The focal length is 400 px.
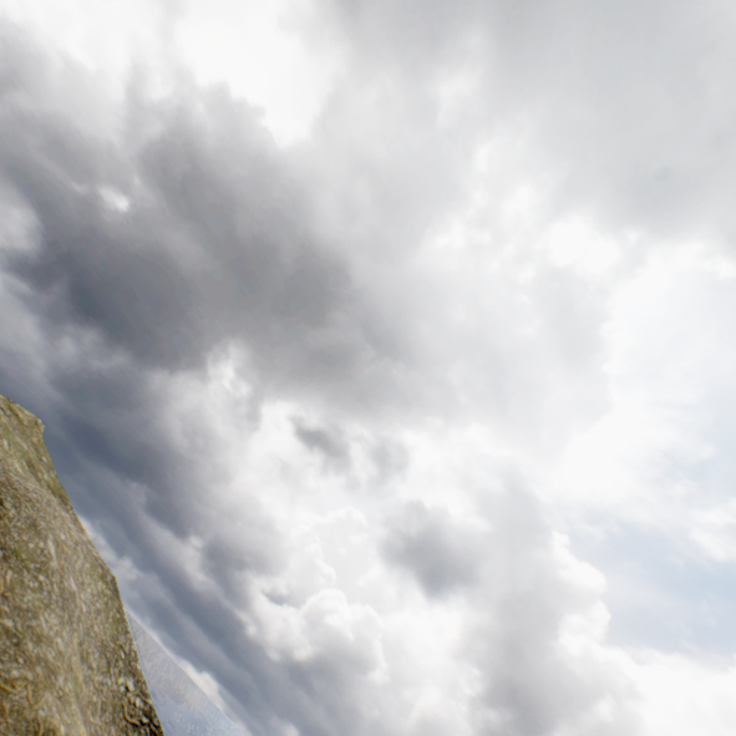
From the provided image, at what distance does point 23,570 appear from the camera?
2562 centimetres

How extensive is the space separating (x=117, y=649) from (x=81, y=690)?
12.6m

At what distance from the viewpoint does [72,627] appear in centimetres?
2934

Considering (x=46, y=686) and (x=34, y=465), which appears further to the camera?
(x=34, y=465)

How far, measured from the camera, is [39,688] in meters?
19.9

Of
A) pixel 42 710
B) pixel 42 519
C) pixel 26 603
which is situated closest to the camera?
pixel 42 710

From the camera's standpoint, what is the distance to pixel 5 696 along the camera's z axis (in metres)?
17.9

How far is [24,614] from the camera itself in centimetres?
2304

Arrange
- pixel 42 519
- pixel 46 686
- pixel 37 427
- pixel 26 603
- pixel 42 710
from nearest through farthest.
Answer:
pixel 42 710, pixel 46 686, pixel 26 603, pixel 42 519, pixel 37 427

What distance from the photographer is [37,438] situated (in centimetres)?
5573

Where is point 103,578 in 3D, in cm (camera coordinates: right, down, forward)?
(-2965, 2359, 4329)

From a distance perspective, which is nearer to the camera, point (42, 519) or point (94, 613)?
point (42, 519)

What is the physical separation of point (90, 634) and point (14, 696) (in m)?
18.5

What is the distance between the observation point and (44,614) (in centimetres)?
2505

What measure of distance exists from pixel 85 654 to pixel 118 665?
27.0 feet

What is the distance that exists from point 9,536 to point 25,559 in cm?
197

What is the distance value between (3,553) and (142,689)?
23.7 metres

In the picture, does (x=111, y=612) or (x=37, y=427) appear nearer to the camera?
(x=111, y=612)

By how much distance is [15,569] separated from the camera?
81.8 ft

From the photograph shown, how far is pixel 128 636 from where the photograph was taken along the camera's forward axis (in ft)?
135

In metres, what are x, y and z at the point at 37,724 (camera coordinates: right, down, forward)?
(-15.78, 16.98, 18.24)

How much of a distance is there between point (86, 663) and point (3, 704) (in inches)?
656

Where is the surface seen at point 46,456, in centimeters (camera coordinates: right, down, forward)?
(-4562, 1265, 5506)
